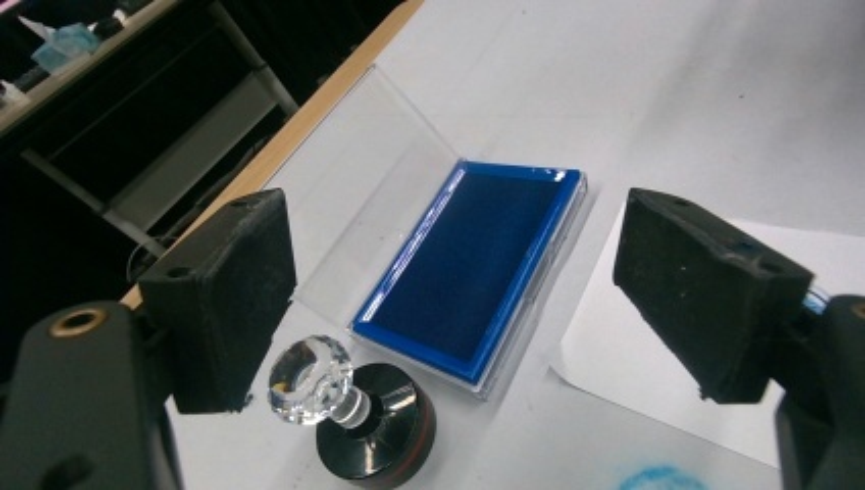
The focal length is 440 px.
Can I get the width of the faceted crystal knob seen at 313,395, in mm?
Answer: 30 millimetres.
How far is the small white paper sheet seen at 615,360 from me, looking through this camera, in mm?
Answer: 191 millimetres.
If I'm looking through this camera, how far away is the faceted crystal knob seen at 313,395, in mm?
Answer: 160 millimetres.
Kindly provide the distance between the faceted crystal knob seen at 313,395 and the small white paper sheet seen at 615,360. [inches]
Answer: 5.0 inches.
